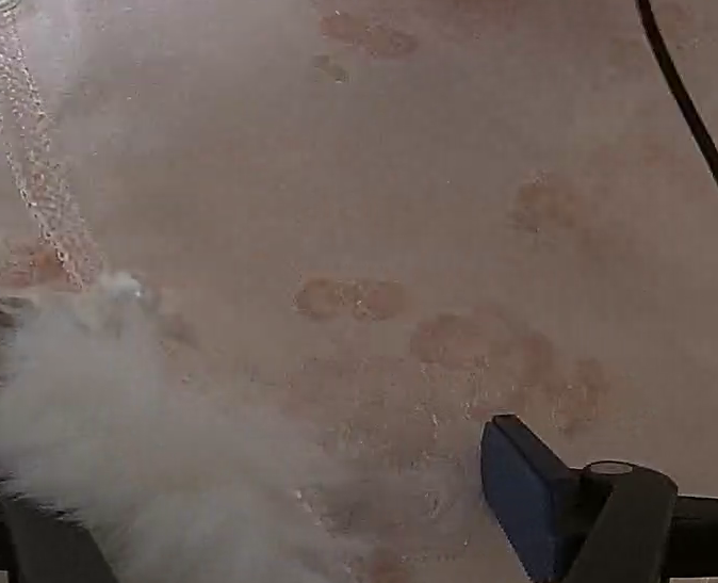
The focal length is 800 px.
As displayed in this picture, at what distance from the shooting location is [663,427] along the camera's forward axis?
165 millimetres

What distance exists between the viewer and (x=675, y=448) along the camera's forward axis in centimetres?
16.4

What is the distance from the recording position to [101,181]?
0.17m

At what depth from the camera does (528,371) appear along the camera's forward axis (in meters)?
0.17

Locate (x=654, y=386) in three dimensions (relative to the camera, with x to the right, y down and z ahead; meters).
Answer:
(0.067, 0.022, 0.168)

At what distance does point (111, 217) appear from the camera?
16.6cm

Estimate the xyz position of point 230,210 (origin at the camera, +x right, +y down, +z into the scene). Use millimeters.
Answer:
(-28, -18, 172)

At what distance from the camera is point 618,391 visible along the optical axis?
0.549 feet

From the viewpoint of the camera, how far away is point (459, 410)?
0.16m

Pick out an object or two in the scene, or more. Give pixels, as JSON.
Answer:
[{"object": "black cable", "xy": [704, 139]}, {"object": "pink jacket", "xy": [443, 71]}]

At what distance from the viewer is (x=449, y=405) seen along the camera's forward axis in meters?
0.16
